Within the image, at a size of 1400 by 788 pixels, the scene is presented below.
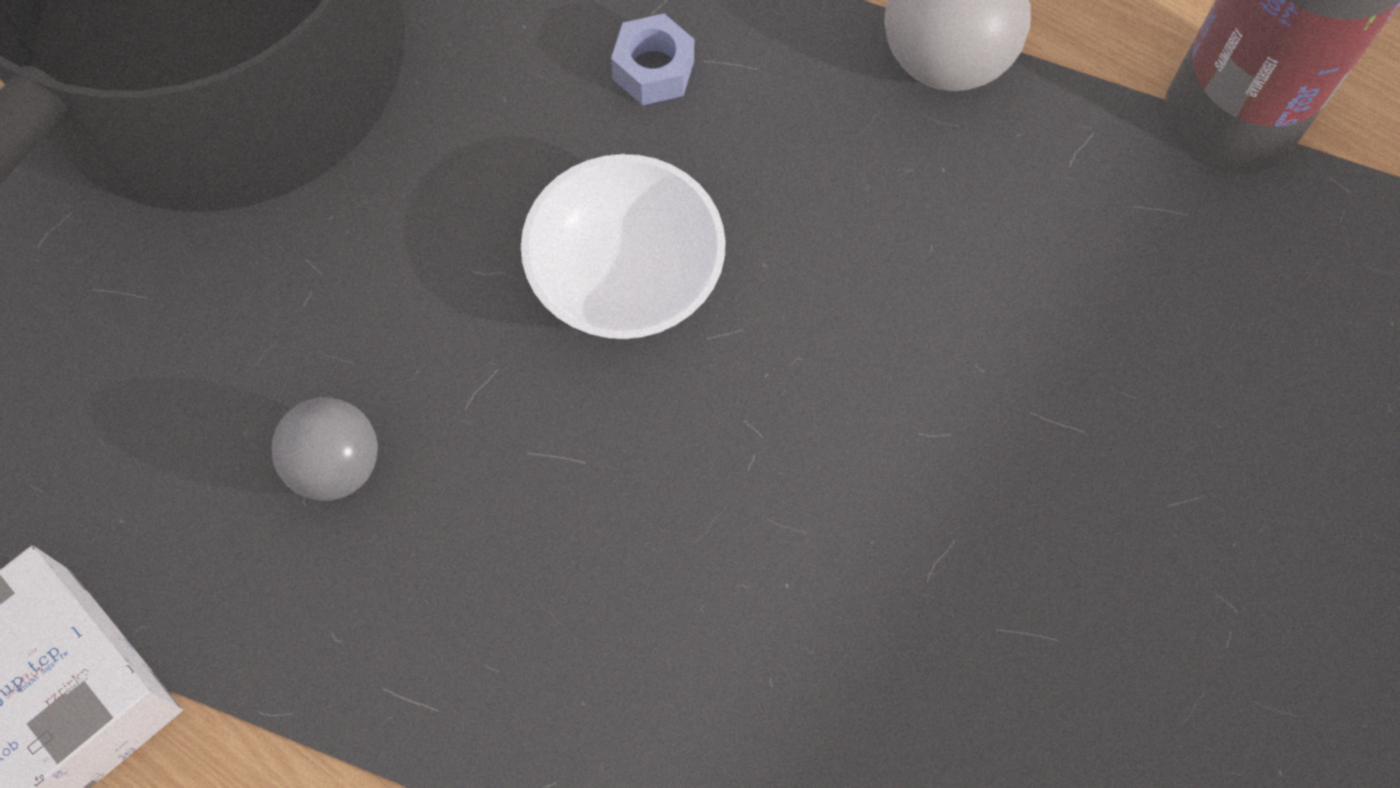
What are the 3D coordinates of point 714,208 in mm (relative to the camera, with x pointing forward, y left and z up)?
(636, -6, 76)

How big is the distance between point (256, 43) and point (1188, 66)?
401 mm

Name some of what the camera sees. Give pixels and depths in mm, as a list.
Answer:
- ball (324, 449): 583 mm

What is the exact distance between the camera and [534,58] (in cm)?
68.9

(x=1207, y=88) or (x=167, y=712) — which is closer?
(x=167, y=712)

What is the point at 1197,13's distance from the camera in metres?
0.703

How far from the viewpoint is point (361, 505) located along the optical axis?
2.018ft

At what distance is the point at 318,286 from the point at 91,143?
0.103 meters

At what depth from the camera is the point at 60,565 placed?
590mm

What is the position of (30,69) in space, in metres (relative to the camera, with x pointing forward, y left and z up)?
(0.575, 0.248, 0.120)

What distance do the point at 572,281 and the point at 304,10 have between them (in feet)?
0.592

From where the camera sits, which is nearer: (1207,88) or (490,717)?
(490,717)

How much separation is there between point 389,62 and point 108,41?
13.0 cm

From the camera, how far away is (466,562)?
60.7cm

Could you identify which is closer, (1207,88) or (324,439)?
(324,439)

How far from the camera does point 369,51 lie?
638 mm

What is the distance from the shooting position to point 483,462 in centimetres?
62.2

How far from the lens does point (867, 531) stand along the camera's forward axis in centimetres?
61.4
